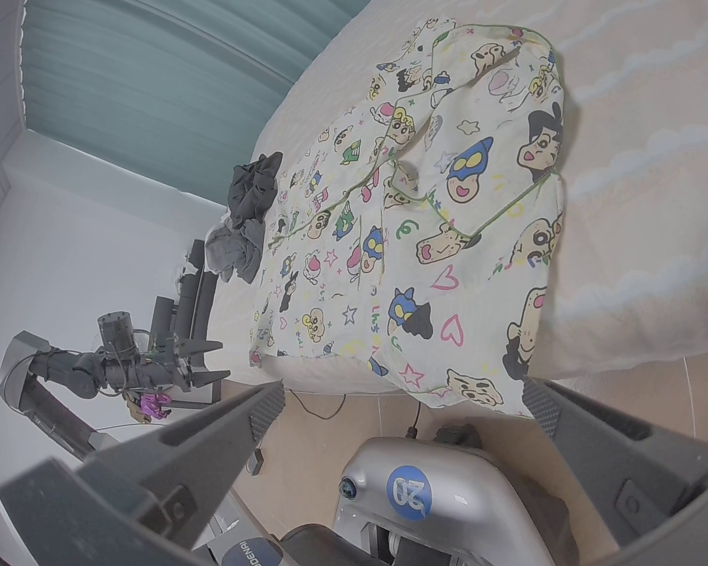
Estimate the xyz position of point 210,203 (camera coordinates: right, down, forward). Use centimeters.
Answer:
(-156.0, -80.5, 250.2)

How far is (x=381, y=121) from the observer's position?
13.03 inches

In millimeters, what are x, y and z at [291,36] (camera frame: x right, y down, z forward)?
(-450, -1466, 1132)

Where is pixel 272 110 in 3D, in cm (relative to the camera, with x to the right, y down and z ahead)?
(-65.4, -125.5, 162.4)

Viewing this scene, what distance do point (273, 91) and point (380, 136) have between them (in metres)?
1.709

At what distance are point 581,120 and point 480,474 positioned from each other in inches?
17.68

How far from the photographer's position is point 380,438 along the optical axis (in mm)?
490

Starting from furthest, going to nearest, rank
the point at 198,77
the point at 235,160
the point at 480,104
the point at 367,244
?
the point at 235,160 → the point at 198,77 → the point at 367,244 → the point at 480,104

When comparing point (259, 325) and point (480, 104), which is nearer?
point (480, 104)

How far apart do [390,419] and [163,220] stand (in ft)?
8.786

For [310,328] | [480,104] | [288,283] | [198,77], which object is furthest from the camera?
[198,77]

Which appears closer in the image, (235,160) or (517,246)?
(517,246)

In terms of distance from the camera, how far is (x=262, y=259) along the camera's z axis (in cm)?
57.6

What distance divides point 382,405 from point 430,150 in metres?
0.770

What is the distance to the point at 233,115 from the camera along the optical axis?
5.361 feet

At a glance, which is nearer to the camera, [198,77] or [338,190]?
[338,190]

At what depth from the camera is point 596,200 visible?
11.1 centimetres

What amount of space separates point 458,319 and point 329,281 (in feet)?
0.614

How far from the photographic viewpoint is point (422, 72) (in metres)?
0.286

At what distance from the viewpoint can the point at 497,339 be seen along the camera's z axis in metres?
0.153

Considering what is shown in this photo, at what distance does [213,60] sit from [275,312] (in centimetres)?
184.3

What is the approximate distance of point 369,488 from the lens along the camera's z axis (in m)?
0.419

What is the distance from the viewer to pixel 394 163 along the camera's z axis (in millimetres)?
274
